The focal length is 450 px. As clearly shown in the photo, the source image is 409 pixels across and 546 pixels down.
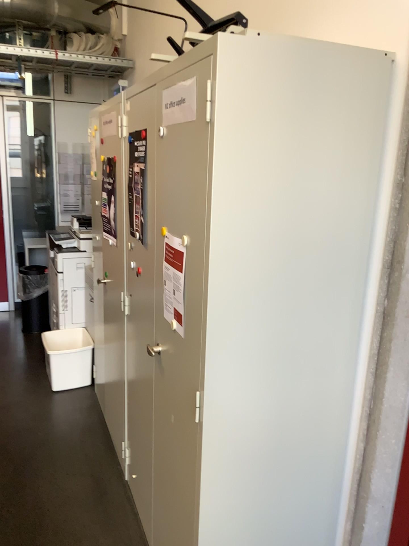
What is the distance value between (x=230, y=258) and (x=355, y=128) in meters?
0.49

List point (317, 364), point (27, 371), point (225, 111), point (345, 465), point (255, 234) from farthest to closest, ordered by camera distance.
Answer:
point (27, 371) → point (345, 465) → point (317, 364) → point (255, 234) → point (225, 111)

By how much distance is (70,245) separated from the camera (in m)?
3.65

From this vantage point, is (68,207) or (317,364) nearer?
(317,364)

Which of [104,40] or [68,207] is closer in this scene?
[104,40]

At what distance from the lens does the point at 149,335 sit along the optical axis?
1.74 m

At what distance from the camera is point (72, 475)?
7.69 ft

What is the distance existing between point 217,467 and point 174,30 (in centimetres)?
242

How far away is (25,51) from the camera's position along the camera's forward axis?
3.40 metres

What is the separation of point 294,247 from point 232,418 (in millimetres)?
505

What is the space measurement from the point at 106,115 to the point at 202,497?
1753mm

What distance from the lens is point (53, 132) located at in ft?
15.1

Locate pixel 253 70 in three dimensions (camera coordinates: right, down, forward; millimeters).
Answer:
(117, -462, 1067)

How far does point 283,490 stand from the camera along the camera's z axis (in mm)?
1404

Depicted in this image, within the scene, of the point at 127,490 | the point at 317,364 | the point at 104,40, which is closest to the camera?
the point at 317,364

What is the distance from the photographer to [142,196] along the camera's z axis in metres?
1.75

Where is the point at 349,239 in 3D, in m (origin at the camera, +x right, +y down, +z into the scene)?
(0.42, -0.08, 1.29)

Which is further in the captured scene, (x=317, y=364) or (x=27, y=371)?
(x=27, y=371)

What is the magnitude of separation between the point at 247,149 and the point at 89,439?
2161 mm

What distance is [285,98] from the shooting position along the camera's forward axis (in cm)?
111

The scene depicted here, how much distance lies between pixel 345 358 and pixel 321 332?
13 cm

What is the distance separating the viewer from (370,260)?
1.34m

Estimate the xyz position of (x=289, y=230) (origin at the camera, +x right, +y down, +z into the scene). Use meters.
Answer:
(0.23, -0.10, 1.20)
